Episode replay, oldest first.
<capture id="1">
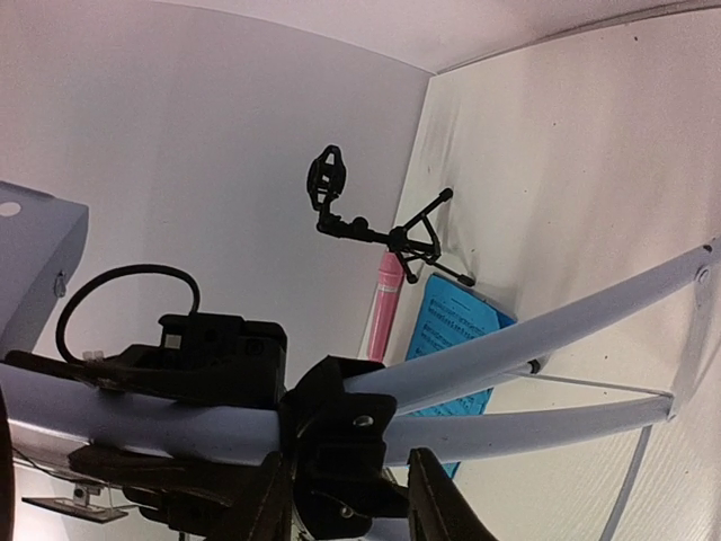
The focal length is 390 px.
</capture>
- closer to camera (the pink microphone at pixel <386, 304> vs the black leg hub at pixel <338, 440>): black leg hub
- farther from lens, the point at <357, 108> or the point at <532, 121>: point at <357, 108>
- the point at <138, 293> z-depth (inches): 26.5
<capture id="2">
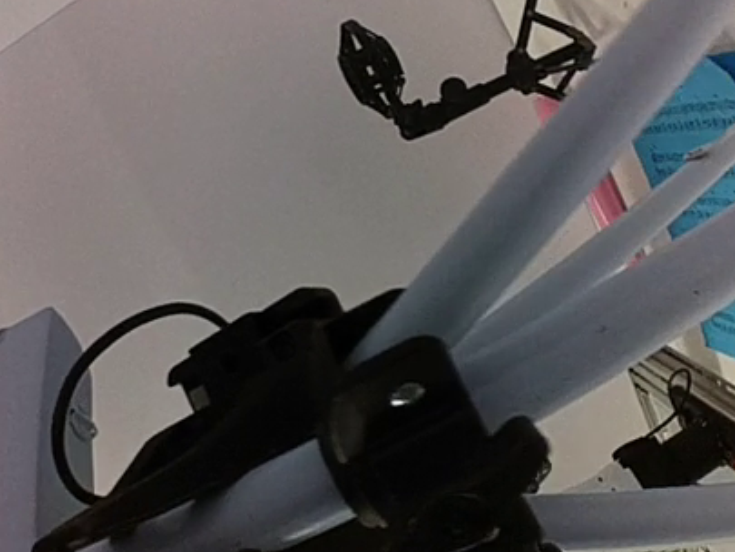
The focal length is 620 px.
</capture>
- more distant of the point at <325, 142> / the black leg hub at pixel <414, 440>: point at <325, 142>
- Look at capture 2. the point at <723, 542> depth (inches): 4.1
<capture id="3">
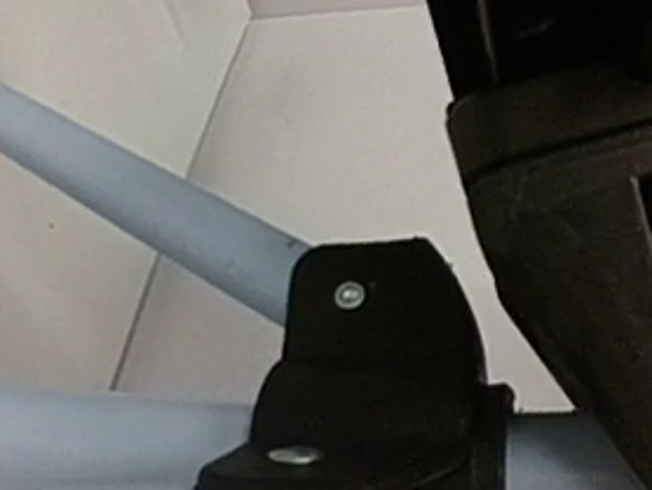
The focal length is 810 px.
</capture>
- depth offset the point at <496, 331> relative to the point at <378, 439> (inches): 17.7
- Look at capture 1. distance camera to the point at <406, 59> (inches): 26.7
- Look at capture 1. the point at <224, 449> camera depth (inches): 4.0
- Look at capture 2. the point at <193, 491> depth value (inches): 4.8
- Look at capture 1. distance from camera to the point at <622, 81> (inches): 11.5
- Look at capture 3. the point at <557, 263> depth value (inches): 2.9
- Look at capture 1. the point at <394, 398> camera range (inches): 4.1
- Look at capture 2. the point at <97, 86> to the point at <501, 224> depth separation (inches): 23.2
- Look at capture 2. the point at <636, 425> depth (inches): 32.8
